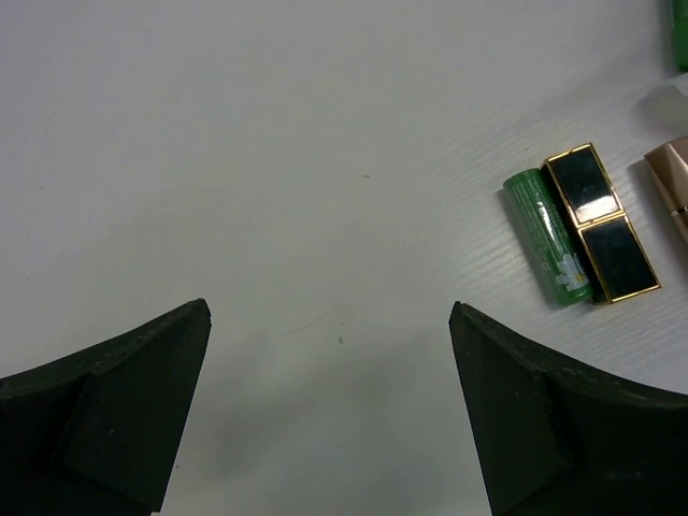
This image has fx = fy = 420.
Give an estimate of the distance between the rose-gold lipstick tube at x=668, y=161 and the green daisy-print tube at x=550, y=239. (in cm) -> Just about 6.4 cm.
